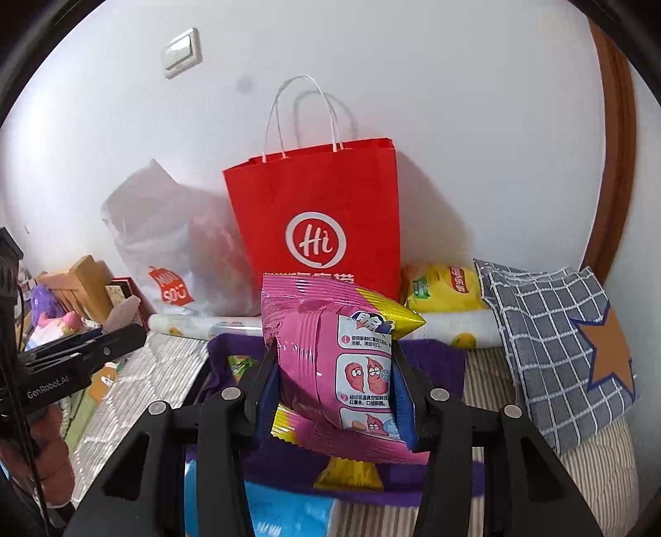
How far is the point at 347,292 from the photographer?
0.127m

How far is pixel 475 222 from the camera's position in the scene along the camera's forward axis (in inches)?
15.14

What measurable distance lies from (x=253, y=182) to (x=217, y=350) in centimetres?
25.2

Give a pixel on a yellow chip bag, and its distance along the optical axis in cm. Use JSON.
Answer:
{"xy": [446, 289], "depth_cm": 38.5}

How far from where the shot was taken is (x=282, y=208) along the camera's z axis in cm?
31.6

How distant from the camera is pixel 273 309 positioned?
0.121 metres

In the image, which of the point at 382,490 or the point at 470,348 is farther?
the point at 470,348

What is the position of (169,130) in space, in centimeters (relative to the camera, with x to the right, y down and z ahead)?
(-32.0, -28.9, 34.6)

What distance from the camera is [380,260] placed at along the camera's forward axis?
33.1 centimetres

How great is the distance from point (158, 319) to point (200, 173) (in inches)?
11.79

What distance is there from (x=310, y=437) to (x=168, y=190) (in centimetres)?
39.7

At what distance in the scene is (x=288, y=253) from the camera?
1.172 ft

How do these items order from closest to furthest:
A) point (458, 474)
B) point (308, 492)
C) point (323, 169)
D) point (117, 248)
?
1. point (458, 474)
2. point (308, 492)
3. point (323, 169)
4. point (117, 248)

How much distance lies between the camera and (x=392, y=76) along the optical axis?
26.9cm

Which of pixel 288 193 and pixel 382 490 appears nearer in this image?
pixel 382 490

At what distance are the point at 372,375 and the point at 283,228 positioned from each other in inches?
10.84

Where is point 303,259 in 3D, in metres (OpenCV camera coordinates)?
(-0.046, -0.031, 0.358)

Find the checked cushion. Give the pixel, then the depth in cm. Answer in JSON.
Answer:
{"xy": [550, 347], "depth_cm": 25.5}

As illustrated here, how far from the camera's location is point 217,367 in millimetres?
336
